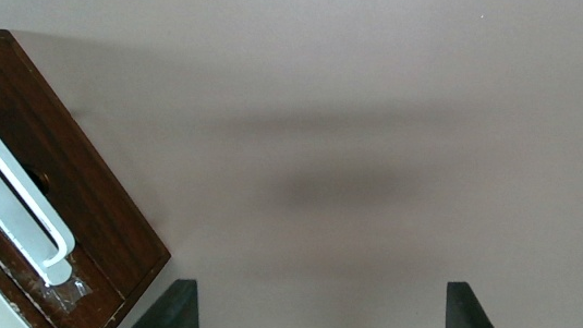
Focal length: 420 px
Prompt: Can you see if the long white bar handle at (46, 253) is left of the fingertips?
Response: yes

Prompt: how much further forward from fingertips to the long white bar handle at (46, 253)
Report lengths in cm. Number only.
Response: 22

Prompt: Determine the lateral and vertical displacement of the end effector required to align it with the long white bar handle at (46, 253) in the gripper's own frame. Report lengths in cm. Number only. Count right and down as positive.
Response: (-28, 10)

